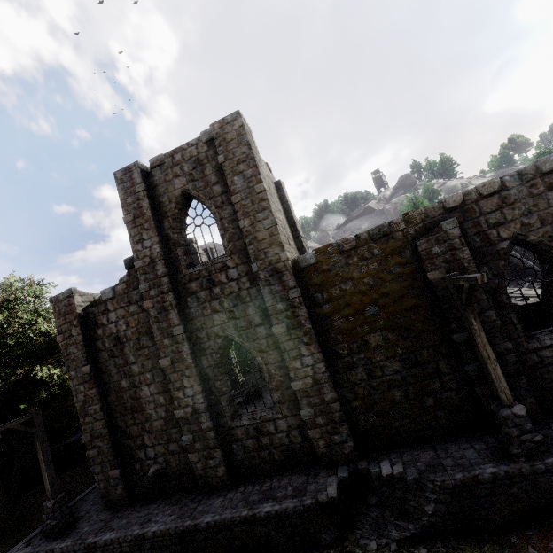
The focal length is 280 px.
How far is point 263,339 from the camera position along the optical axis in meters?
10.3

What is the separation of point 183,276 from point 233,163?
4720 millimetres

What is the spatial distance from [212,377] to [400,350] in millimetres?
6768

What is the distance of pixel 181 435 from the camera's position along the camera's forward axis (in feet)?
36.4

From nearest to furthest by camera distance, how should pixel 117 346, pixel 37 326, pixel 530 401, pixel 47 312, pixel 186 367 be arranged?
pixel 530 401, pixel 186 367, pixel 117 346, pixel 37 326, pixel 47 312

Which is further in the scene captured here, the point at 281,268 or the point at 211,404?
the point at 211,404

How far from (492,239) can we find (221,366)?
1008 centimetres

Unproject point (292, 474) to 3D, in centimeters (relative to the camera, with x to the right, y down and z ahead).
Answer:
(53, 675, 974)

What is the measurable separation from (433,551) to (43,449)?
46.2 ft

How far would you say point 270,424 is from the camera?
10.2 m

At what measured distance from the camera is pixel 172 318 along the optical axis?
1088 centimetres

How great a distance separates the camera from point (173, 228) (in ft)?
37.5

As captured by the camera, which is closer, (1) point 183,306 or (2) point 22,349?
(1) point 183,306

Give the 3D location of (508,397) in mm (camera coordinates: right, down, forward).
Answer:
(5853, 3050, 7196)

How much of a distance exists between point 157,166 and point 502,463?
14696mm

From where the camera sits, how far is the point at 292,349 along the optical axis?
978cm

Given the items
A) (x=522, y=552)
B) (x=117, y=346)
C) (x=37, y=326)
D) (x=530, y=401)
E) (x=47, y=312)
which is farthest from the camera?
(x=47, y=312)

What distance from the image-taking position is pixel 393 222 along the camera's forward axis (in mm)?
9405

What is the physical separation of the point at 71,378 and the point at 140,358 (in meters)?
3.40

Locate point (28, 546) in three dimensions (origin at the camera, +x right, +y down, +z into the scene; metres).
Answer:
(-9.53, 10.38, 11.02)

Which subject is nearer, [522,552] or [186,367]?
[522,552]

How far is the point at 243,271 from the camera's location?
10631 mm

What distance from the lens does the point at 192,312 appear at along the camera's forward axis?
11.0m
